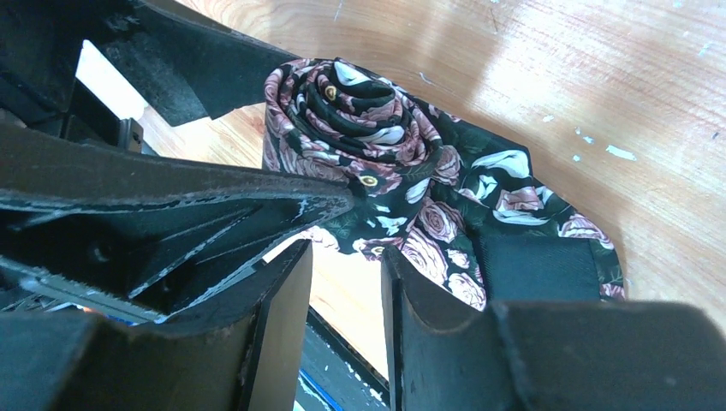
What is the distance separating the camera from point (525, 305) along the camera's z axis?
34 mm

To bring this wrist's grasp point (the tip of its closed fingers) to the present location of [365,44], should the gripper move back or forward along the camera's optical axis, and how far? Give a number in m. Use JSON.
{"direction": "forward", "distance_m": 0.022}

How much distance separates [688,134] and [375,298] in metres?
0.174

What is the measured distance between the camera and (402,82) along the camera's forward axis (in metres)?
0.166

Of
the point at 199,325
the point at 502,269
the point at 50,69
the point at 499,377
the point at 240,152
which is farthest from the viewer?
the point at 240,152

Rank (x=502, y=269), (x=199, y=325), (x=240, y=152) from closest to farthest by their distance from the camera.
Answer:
1. (x=199, y=325)
2. (x=502, y=269)
3. (x=240, y=152)

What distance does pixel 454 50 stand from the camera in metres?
0.147

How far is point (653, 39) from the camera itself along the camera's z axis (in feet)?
0.358

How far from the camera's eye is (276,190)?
115 millimetres

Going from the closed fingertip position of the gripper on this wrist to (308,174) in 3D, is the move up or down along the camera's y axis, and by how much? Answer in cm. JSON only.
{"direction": "up", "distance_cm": 2.9}

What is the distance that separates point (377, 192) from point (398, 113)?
30 millimetres

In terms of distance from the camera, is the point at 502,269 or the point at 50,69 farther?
the point at 502,269

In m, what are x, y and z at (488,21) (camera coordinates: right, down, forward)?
(0.048, -0.067, 0.135)

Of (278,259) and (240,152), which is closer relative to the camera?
(278,259)

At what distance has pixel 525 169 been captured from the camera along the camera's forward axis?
132mm

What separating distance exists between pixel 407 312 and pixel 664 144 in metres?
0.105

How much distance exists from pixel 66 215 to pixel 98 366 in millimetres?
79

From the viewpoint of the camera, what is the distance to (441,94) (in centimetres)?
15.7

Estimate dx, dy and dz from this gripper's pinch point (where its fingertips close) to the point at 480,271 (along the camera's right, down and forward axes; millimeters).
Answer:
(62, 14, 20)

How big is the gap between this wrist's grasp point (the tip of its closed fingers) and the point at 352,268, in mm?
94

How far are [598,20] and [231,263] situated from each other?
14.9 cm

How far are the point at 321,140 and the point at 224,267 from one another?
2.34 inches

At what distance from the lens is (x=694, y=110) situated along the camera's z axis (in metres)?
0.110

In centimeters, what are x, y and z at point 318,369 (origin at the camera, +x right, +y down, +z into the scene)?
(-3.6, 14.5, 32.0)

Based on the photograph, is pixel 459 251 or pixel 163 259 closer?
pixel 163 259

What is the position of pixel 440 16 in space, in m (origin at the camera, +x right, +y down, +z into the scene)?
(0.032, -0.074, 0.145)

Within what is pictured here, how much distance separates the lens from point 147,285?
0.118 metres
